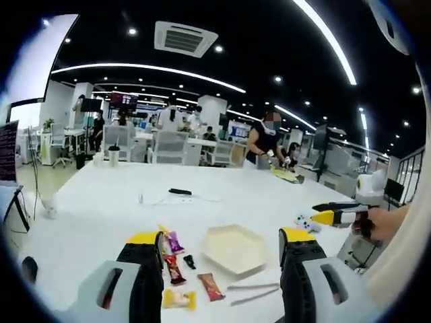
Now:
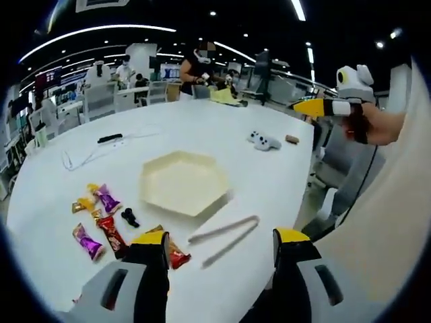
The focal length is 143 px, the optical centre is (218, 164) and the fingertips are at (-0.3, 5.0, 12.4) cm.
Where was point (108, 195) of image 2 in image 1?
[176, 241]
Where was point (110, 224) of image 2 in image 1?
[173, 260]
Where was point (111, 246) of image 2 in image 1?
[170, 274]
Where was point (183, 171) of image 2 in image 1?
[236, 240]
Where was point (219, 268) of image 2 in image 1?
[240, 309]
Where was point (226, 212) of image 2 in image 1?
[259, 277]
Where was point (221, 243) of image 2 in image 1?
[248, 294]
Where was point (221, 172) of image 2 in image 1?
[264, 248]
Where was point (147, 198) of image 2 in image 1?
[207, 252]
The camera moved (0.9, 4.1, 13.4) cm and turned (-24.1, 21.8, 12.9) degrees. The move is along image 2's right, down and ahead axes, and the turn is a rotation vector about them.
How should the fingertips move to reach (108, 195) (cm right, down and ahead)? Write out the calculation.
Match in image 1: (176, 241)
Lens distortion: too large to triangulate
Depth: about 23.9 cm
Right of the camera: about -24.2 cm
Down from the camera: about 6.7 cm
From the fingertips = (right, down, depth) - fingertips = (-24.2, 6.7, 23.9) - (-0.3, 5.0, 12.4) = (-23.9, 1.7, 11.5) cm
Between the fingers? no
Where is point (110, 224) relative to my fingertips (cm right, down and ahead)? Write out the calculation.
Match in image 1: (173, 260)
Lens distortion: too large to triangulate
Depth: about 19.4 cm
Right of the camera: about -20.4 cm
Down from the camera: about 11.2 cm
From the fingertips = (right, down, depth) - fingertips = (-20.4, 11.2, 19.4) - (-0.3, 5.0, 12.4) = (-20.1, 6.2, 7.0) cm
Between the fingers? no
